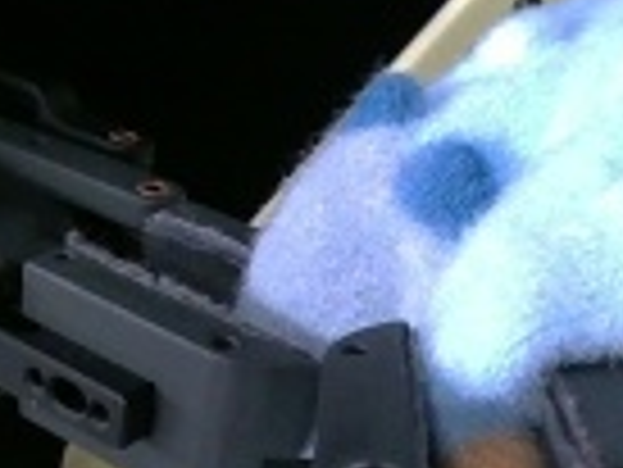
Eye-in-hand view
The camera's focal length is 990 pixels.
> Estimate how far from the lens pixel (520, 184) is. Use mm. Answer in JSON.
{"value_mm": 100}
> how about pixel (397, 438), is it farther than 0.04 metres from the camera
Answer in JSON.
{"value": true}
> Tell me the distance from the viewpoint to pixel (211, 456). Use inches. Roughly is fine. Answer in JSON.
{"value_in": 5}
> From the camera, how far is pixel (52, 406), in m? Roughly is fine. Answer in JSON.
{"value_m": 0.13}
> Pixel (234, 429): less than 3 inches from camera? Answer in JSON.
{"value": false}
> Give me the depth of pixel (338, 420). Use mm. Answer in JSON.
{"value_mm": 81}
